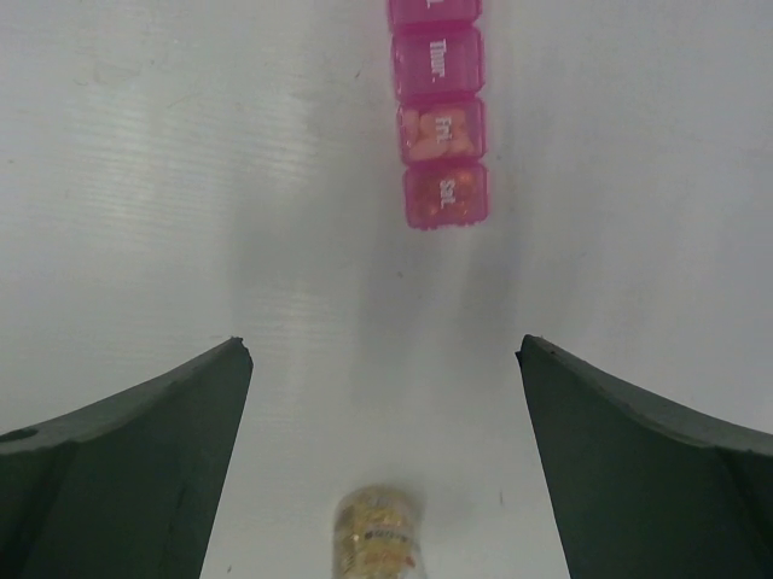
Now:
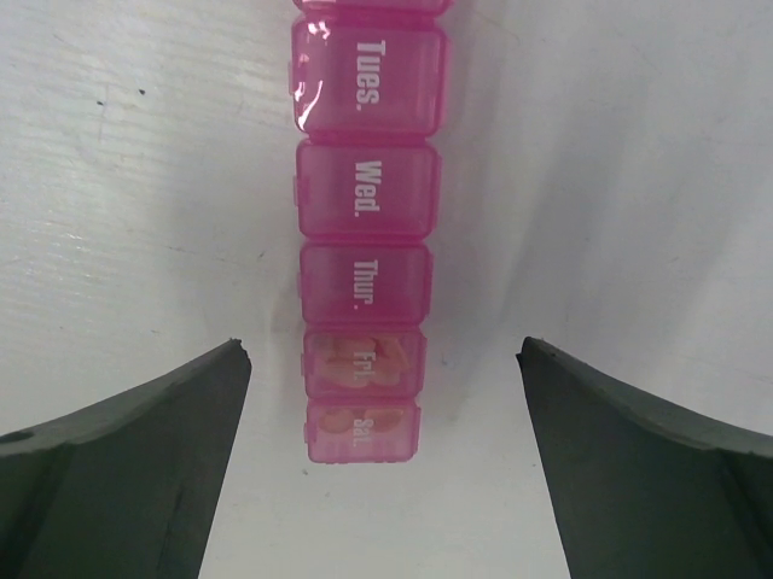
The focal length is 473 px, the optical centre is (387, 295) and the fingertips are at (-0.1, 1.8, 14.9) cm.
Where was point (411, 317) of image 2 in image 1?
[473, 86]
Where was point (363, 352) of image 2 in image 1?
[442, 118]
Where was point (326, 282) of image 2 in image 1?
[411, 63]
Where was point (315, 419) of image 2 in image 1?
[411, 186]
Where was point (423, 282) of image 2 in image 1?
[478, 55]
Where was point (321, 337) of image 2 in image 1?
[410, 114]
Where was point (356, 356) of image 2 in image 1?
[437, 122]
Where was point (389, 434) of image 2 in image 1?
[467, 196]
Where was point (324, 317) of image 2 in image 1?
[411, 92]
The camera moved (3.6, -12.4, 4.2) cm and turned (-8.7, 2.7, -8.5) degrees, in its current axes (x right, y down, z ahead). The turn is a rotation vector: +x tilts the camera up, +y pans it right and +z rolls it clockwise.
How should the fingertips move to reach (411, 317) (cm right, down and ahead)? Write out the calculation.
Match in image 1: (473, 86)
Lens distortion: small
Corrected for the turn = (473, 86) rotated by (8.7, -2.7, 8.5) degrees = (494, 11)
Disparity in y = 11 − 317 = -306 px
Pixels from centre = 11 − 295 = -284 px
Depth = (focal length × move down − pixels from centre × move ahead) ÷ disparity = (473 × (-12.4) − (-284) × 4.2) ÷ (-306) = (-5865.2 − (-1192.8)) ÷ (-306) = -4672.4 ÷ (-306) = 15.3 cm
Right of the camera = (x − centre x) × depth ÷ focal length = (411 − 387) × 15.3 ÷ 473 = 0.8 cm
Down from the camera = (y − centre y) × depth ÷ focal length = (317 − 295) × 15.3 ÷ 473 = 0.7 cm
Offset = (right, down, depth) − fingertips = (0.8, 0.7, 15.3) − (-0.1, 1.8, 14.9) = (0.9, -1.1, 0.4) cm
Would closing now pinch that exact spot? maybe
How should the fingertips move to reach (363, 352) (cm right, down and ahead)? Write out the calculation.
Match in image 1: (442, 118)
Lens distortion: small
Corrected for the turn = (442, 118) rotated by (8.7, -2.7, 8.5) degrees = (455, 42)
Disparity in y = 42 − 352 = -310 px
Pixels from centre = 42 − 295 = -253 px
Depth = (focal length × move down − pixels from centre × move ahead) ÷ disparity = (473 × (-12.4) − (-253) × 4.2) ÷ (-310) = (-5865.2 − (-1062.6)) ÷ (-310) = -4802.6 ÷ (-310) = 15.5 cm
Right of the camera = (x − centre x) × depth ÷ focal length = (363 − 387) × 15.5 ÷ 473 = -0.8 cm
Down from the camera = (y − centre y) × depth ÷ focal length = (352 − 295) × 15.5 ÷ 473 = 1.9 cm
Offset = (right, down, depth) − fingertips = (-0.8, 1.9, 15.5) − (-0.1, 1.8, 14.9) = (-0.7, 0.1, 0.6) cm
Would closing now pinch that exact spot? yes
